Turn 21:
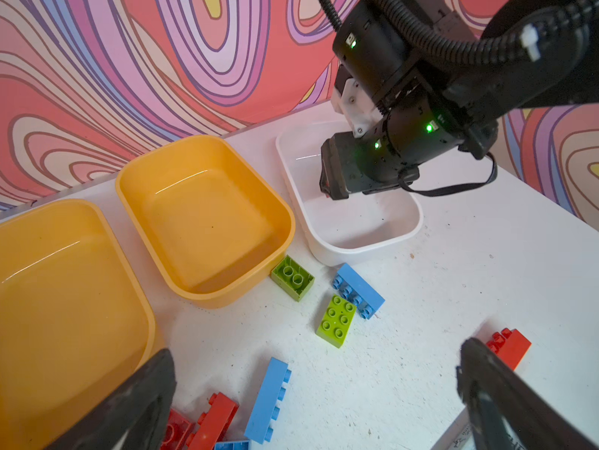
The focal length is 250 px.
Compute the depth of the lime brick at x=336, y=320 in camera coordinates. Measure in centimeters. 30.1 cm.
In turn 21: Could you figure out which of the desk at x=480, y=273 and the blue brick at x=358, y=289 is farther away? The desk.
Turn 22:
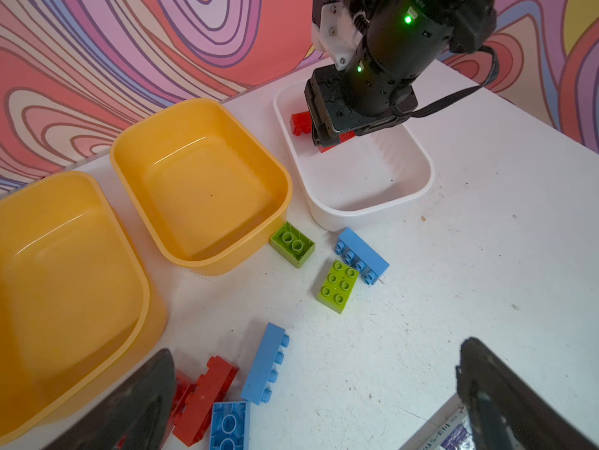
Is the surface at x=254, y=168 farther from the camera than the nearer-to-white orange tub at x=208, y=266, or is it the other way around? The surface at x=254, y=168.
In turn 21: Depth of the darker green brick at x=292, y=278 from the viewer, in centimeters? 33.1 cm.
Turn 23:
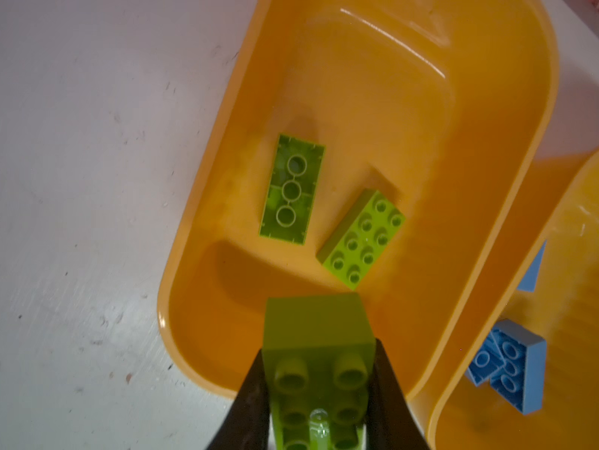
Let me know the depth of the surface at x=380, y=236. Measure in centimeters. 18.0 cm.
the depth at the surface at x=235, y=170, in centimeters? 17.2 cm.
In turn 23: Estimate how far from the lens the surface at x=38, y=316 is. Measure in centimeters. 17.6 cm.
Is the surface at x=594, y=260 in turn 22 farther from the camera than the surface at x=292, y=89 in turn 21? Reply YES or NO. NO.
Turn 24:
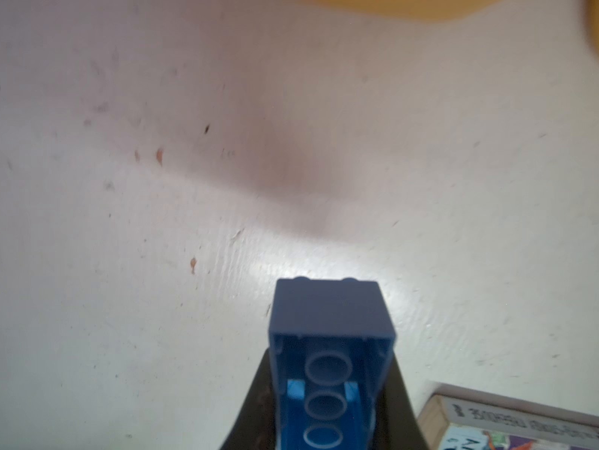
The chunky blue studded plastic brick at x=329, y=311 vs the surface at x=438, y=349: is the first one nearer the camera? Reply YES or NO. YES.
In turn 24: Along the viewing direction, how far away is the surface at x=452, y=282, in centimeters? 16.7 cm.
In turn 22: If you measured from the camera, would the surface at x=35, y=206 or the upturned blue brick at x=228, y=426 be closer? The upturned blue brick at x=228, y=426.
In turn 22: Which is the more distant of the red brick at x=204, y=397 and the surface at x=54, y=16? The surface at x=54, y=16.
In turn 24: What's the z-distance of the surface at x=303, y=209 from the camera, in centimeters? 14.9 cm.
